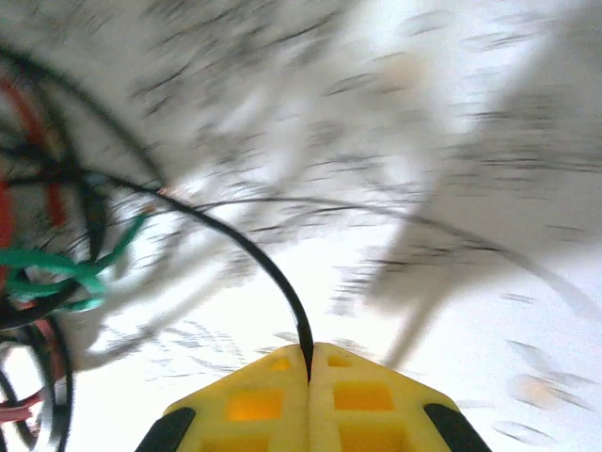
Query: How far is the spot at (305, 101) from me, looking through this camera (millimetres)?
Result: 94 millimetres.
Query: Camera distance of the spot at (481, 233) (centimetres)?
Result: About 9.2 centimetres from the camera.
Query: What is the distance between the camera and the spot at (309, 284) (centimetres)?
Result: 10.1 centimetres from the camera.
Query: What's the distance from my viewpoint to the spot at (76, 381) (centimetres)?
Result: About 11.8 centimetres.
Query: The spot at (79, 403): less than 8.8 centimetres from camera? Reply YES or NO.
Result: NO
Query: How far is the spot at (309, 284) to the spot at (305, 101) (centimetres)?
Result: ~4.9 centimetres
